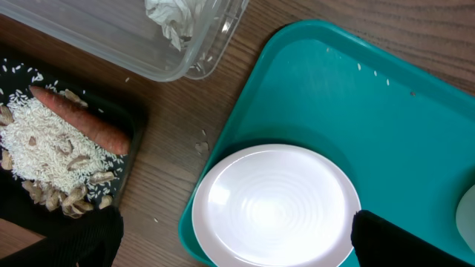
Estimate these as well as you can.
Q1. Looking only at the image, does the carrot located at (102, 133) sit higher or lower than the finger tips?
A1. The carrot located at (102, 133) is higher in the image.

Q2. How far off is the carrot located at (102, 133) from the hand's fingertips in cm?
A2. The carrot lies roughly 20.8cm from the fingertips.

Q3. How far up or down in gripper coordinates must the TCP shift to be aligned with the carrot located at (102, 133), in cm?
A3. The gripper's vertical error to the carrot located at (102, 133), expressed in its own frame, is 3.5cm down.

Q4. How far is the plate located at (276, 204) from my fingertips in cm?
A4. Distance from the fingertips to the plate located at (276, 204): 20.1cm.

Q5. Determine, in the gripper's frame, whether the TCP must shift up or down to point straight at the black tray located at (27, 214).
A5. For pointing at the black tray located at (27, 214), the required vertical shift in gripper coordinates is down.

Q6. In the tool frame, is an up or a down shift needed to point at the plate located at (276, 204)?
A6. In the gripper's own frame, the vertical direction toward the plate located at (276, 204) is down.

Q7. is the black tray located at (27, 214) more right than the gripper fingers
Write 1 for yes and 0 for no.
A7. 0

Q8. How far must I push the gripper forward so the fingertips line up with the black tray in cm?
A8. Ignoring sideways offset, the black tray is ahead of the fingertips along the gripper's pointing direction by 15.4cm.

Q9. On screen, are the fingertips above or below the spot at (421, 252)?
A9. In the shot, the fingertips are above the spot at (421, 252).

